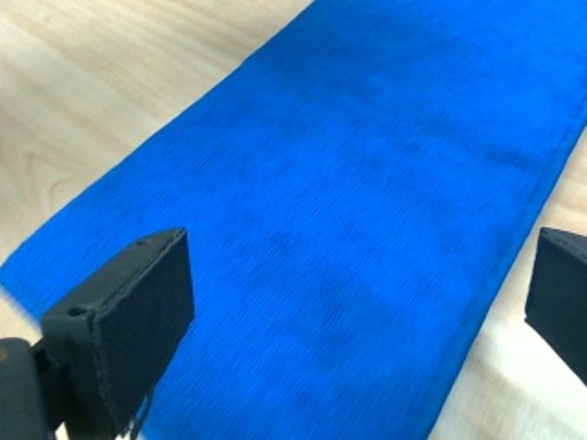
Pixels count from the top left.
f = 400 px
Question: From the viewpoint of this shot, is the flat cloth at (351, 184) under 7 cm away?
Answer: no

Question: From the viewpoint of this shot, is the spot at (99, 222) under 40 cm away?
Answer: yes

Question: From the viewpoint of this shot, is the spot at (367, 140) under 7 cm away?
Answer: no

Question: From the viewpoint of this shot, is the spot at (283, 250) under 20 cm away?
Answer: yes

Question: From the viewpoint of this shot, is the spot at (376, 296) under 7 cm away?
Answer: no

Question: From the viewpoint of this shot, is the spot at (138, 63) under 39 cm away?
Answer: yes

